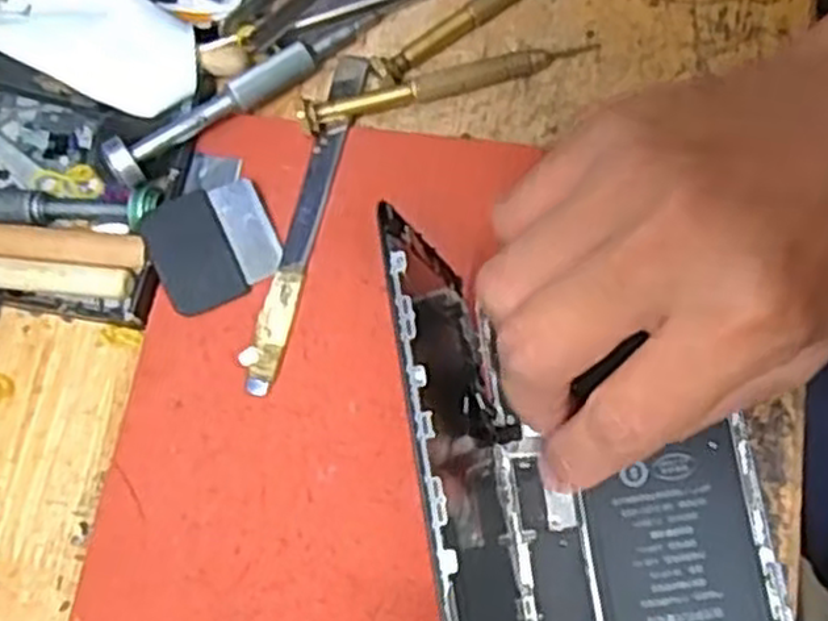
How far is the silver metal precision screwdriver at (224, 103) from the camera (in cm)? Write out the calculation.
Opposite edges: (98, 171), (377, 22)
Physical size across the view ~ 11.1 cm
Size in the image = sqrt((377 - 98)**2 + (171 - 22)**2) = 316 px
Focal length ~ 930 px
Distance from the camera = focal length * physical size / size in the image = 930 * 11.1 / 316 = 32.7 cm
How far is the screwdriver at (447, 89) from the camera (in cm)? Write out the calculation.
Opposite edges: (303, 121), (594, 45)
Physical size across the view ~ 10.8 cm
Size in the image = sqrt((594 - 303)**2 + (121 - 45)**2) = 301 px
Distance from the camera = focal length * physical size / size in the image = 930 * 10.8 / 301 = 33.4 cm
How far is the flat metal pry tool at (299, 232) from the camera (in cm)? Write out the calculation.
Opposite edges: (362, 57), (247, 394)
Physical size across the view ~ 12.7 cm
Size in the image = sqrt((362 - 247)**2 + (394 - 57)**2) = 356 px
Distance from the camera = focal length * physical size / size in the image = 930 * 12.7 / 356 = 33.2 cm
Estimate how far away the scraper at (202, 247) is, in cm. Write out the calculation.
Opposite edges: (153, 269), (271, 221)
Physical size across the view ~ 4.4 cm
Size in the image = sqrt((271 - 153)**2 + (269 - 221)**2) = 127 px
Distance from the camera = focal length * physical size / size in the image = 930 * 4.4 / 127 = 32.2 cm
